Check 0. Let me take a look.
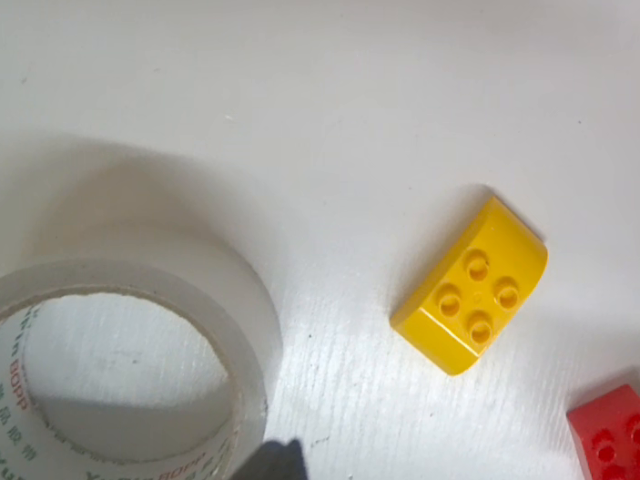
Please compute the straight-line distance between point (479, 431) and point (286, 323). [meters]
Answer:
0.091 meters
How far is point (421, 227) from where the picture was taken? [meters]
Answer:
0.246 meters
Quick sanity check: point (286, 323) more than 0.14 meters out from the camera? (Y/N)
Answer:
Y
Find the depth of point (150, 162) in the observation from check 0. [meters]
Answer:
0.245 meters
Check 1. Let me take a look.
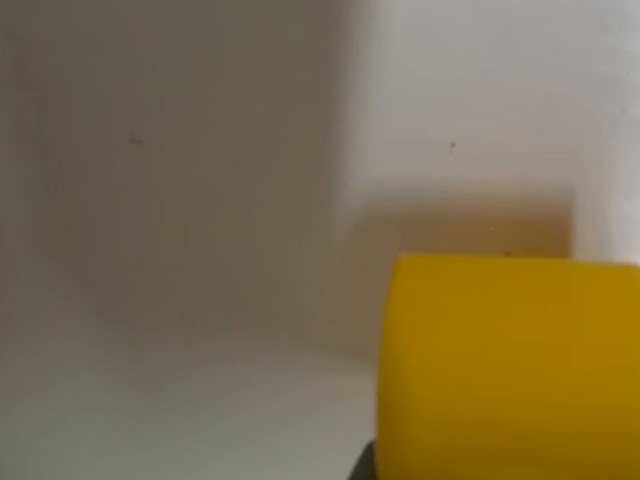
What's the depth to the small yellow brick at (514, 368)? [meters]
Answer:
0.072 meters
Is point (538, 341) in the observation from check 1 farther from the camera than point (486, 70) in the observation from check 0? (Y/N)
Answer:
N
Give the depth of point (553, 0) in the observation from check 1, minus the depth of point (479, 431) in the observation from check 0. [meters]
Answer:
-0.196 meters
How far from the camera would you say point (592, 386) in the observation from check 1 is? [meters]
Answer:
0.070 meters
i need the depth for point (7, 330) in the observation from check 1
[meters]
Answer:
0.131 meters
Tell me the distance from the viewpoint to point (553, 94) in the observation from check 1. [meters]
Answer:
0.076 meters
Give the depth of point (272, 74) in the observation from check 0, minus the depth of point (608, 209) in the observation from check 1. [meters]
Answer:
0.151 meters
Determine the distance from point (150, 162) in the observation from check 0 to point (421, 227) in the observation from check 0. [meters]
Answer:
0.100 meters
